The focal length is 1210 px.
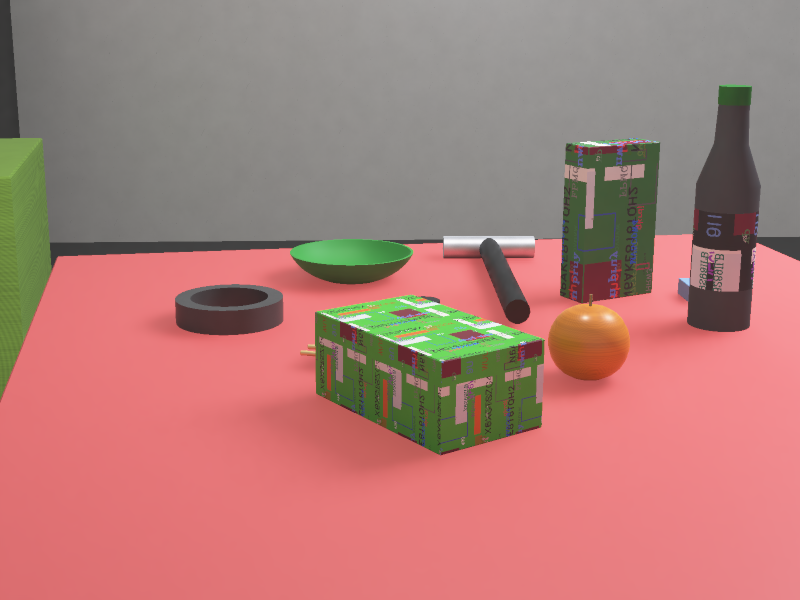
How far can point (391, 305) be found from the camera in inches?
38.43

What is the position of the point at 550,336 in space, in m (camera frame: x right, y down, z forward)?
(0.126, 0.030, 1.006)

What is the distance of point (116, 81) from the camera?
4448 millimetres

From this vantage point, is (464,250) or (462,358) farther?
(464,250)

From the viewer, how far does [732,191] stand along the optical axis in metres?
1.12

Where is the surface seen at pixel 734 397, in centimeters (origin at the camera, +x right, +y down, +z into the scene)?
(27.0, 7.9, 97.2)

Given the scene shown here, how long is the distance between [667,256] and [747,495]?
730mm

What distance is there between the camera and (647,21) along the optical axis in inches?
177.45

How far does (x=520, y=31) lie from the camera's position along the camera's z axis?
176.74 inches

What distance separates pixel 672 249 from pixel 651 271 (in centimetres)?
24.0

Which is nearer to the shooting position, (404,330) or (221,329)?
(404,330)

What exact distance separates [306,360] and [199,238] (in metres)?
3.63

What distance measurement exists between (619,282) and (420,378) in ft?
1.58

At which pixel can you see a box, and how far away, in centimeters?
(430, 371), 84.2 centimeters

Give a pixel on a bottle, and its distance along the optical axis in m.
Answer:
[725,222], 1.132 m

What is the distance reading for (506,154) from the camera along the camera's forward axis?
181.17 inches

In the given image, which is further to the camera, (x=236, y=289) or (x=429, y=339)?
(x=236, y=289)

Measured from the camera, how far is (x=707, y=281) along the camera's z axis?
45.35 inches

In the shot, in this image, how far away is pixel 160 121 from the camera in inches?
176.94
